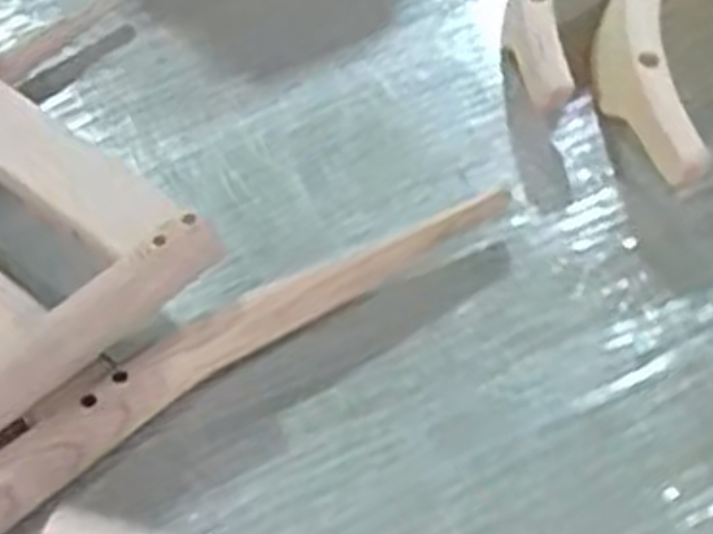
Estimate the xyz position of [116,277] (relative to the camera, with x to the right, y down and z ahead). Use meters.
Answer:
(-0.144, 0.006, 0.764)

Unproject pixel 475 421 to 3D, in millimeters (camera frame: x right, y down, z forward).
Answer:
(69, 91, 768)

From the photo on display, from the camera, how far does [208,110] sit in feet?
3.326

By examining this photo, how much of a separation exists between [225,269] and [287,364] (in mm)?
94

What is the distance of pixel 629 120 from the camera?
3.249 feet

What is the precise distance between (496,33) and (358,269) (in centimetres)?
35.1

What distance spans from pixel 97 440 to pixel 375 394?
0.171 m

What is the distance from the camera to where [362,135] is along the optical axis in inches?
39.36

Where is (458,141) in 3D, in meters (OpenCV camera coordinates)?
(0.075, -0.095, 0.994)

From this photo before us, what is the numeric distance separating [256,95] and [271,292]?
0.889 ft

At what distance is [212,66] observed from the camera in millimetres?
1079

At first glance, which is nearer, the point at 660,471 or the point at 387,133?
the point at 660,471

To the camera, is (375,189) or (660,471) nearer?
(660,471)

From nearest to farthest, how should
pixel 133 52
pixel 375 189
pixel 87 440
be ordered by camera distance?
pixel 87 440, pixel 375 189, pixel 133 52

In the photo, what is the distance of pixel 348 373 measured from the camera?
31.66 inches

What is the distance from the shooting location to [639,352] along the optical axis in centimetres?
81.5

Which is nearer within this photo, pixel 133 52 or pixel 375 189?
pixel 375 189

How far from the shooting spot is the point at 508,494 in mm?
728

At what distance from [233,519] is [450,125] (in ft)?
1.346

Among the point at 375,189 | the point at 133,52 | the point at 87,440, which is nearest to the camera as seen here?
the point at 87,440

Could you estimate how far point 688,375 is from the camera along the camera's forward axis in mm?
798

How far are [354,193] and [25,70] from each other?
321mm

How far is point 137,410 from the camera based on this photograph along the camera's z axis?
75.2 cm
